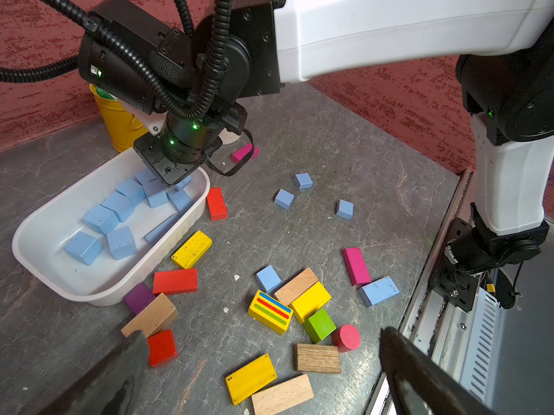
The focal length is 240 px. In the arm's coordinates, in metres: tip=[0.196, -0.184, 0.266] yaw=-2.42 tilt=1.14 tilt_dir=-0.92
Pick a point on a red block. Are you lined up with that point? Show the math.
Red block: at (162, 343)
Spot straight below the gripper: (234, 383)
Error right in the picture ≈ -0.089 m
Error up in the picture ≈ 0.036 m
Picture right, in the arm's axes = (cos(yaw), sin(yaw)) = (cos(-2.42), sin(-2.42)) = (-0.751, -0.661)
Picture up, in the arm's axes = (-sin(yaw), cos(yaw)) = (0.661, -0.751)
Move = error right × picture right + error up × picture up = -0.089 × (-0.751, -0.661) + 0.036 × (0.661, -0.751) = (0.091, 0.032) m
Goal = tip + move = (0.196, -0.184) + (0.091, 0.032) = (0.287, -0.152) m
Length of the move = √(0.091² + 0.032²) = 0.096 m
Lined up (within 0.02 m)? 0.096 ≥ 0.02, so no
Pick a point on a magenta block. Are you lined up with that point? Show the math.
Magenta block: at (358, 270)
Spot straight below the gripper: (234, 383)
Error right in the picture ≈ 0.197 m
Error up in the picture ≈ 0.146 m
Picture right, in the arm's axes = (cos(yaw), sin(yaw)) = (cos(-2.42), sin(-2.42)) = (-0.751, -0.661)
Picture up, in the arm's axes = (-sin(yaw), cos(yaw)) = (0.661, -0.751)
Move = error right × picture right + error up × picture up = 0.197 × (-0.751, -0.661) + 0.146 × (0.661, -0.751) = (-0.051, -0.240) m
Goal = tip + move = (0.196, -0.184) + (-0.051, -0.240) = (0.145, -0.424) m
Length of the move = √((-0.051)² + (-0.240)²) = 0.245 m
Lined up (within 0.02 m)? 0.245 ≥ 0.02, so no
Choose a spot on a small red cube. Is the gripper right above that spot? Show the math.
Small red cube: at (216, 201)
Spot straight below the gripper: (234, 383)
Error right in the picture ≈ -0.051 m
Error up in the picture ≈ 0.257 m
Picture right, in the arm's axes = (cos(yaw), sin(yaw)) = (cos(-2.42), sin(-2.42)) = (-0.751, -0.661)
Picture up, in the arm's axes = (-sin(yaw), cos(yaw)) = (0.661, -0.751)
Move = error right × picture right + error up × picture up = -0.051 × (-0.751, -0.661) + 0.257 × (0.661, -0.751) = (0.208, -0.159) m
Goal = tip + move = (0.196, -0.184) + (0.208, -0.159) = (0.404, -0.343) m
Length of the move = √(0.208² + (-0.159)²) = 0.262 m
Lined up (within 0.02 m)? 0.262 ≥ 0.02, so no
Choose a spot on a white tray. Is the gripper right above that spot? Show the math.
White tray: at (69, 272)
Spot straight below the gripper: (234, 383)
Error right in the picture ≈ -0.243 m
Error up in the picture ≈ 0.122 m
Picture right, in the arm's axes = (cos(yaw), sin(yaw)) = (cos(-2.42), sin(-2.42)) = (-0.751, -0.661)
Picture up, in the arm's axes = (-sin(yaw), cos(yaw)) = (0.661, -0.751)
Move = error right × picture right + error up × picture up = -0.243 × (-0.751, -0.661) + 0.122 × (0.661, -0.751) = (0.263, 0.069) m
Goal = tip + move = (0.196, -0.184) + (0.263, 0.069) = (0.459, -0.115) m
Length of the move = √(0.263² + 0.069²) = 0.272 m
Lined up (within 0.02 m)? 0.272 ≥ 0.02, so no
